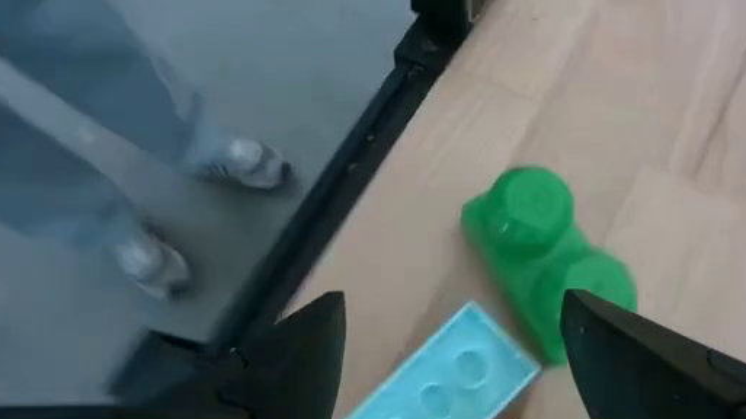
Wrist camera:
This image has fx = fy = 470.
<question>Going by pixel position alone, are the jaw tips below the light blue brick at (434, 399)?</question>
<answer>No.</answer>
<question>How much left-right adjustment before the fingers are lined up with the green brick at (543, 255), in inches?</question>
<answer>Roughly 1.2 in to the right for the green brick at (543, 255).</answer>
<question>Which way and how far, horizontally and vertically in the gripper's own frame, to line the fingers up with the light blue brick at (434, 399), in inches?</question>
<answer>Aligning the claw with the light blue brick at (434, 399) in the tool frame takes 0.1 in to the left and 1.9 in down.</answer>
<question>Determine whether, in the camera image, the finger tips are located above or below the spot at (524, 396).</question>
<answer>In the camera image, the finger tips are above the spot at (524, 396).</answer>
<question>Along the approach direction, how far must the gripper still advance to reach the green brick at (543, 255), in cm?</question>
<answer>About 3.8 cm.</answer>
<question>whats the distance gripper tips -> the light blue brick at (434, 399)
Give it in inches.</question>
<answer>Close to 2.1 in.</answer>
